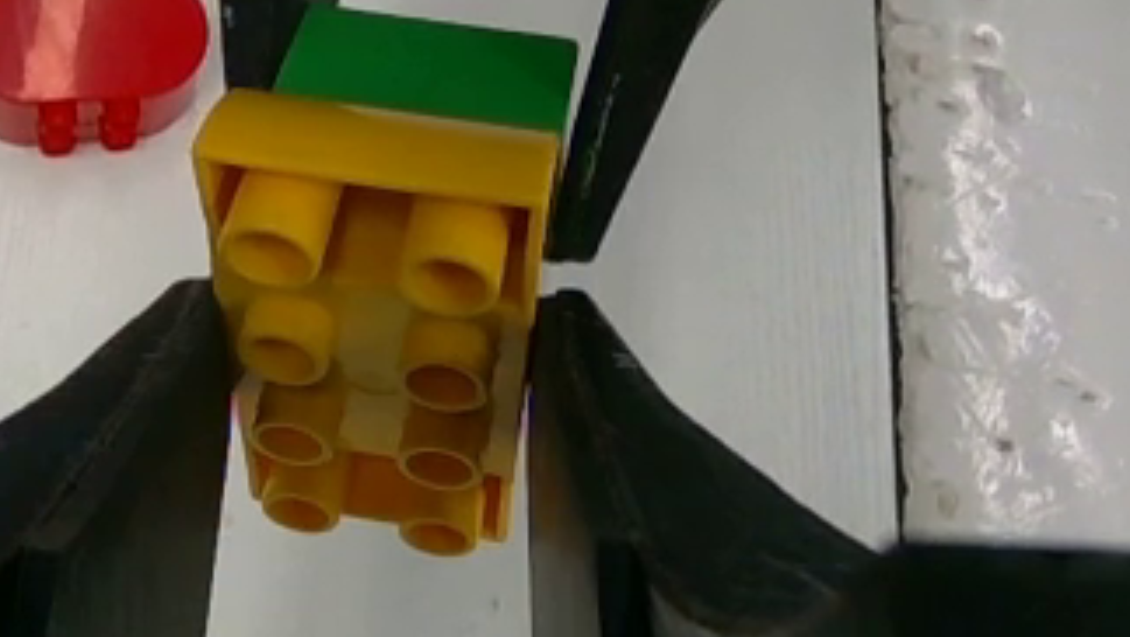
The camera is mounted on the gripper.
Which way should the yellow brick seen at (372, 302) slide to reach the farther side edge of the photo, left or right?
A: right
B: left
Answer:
A
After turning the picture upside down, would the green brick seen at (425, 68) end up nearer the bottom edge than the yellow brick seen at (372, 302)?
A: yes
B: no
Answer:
A
